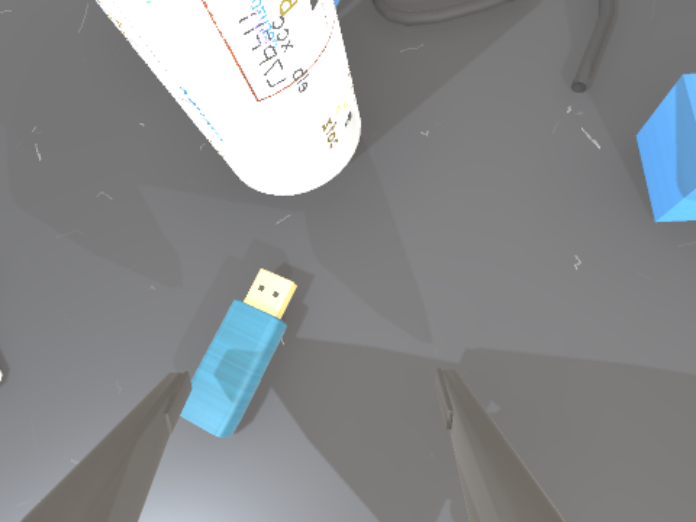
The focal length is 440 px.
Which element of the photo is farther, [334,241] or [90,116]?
[90,116]

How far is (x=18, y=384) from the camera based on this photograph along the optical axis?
150 mm

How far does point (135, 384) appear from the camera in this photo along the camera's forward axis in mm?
143

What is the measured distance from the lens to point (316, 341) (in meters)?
0.137

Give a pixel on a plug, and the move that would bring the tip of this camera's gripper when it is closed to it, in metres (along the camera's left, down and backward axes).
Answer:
(238, 355), offset (0.023, -0.004, -0.011)

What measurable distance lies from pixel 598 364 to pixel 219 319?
11.3 centimetres

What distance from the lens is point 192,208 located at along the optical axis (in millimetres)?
160

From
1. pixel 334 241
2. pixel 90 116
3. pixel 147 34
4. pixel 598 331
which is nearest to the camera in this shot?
pixel 147 34

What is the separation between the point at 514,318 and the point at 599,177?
2.10 inches

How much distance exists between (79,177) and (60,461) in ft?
0.337

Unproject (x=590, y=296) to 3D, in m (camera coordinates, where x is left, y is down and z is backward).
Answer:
(-0.070, 0.010, -0.128)

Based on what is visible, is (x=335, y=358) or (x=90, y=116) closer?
(x=335, y=358)

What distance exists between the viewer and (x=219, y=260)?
0.152 meters

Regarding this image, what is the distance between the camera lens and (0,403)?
5.85 inches

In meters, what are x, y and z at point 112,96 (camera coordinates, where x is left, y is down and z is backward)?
(0.098, -0.068, -0.185)

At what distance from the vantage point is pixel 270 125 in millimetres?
119

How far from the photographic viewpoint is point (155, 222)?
16.1 cm

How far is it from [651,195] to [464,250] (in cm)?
5.7
